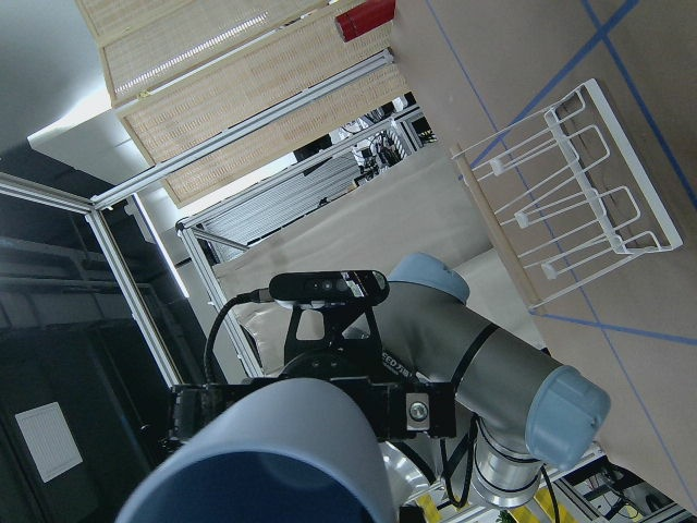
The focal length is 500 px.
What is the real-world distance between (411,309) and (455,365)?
0.066 m

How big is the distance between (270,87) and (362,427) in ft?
5.769

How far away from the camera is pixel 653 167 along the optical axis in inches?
22.64

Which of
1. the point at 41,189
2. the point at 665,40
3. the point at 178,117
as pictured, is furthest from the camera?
the point at 178,117

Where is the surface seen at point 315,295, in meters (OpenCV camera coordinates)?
(-0.024, 0.026, 0.362)

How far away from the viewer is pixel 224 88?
1.755m

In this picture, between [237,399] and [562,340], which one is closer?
[237,399]

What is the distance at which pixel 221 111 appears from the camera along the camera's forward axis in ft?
5.831

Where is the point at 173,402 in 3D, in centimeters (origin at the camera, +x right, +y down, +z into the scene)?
(-9.4, 7.6, 26.9)

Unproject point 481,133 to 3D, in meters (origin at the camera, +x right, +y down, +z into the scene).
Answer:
(0.272, -0.259, 1.028)

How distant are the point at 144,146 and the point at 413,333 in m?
1.591

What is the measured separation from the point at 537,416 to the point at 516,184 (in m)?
0.648

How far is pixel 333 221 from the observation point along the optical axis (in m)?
1.942

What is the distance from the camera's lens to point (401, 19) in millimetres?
1149

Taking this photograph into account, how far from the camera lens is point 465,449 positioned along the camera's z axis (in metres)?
0.591

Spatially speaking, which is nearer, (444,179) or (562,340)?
(562,340)

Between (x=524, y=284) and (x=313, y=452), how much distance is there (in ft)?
1.935

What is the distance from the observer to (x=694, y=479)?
0.865 metres

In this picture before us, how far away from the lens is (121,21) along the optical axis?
1884 millimetres

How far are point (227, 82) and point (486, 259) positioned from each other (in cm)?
112.5

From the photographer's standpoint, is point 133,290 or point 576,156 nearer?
point 576,156

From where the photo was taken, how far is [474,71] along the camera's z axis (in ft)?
3.000

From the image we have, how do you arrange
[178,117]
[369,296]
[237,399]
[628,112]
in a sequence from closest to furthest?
[237,399] < [369,296] < [628,112] < [178,117]
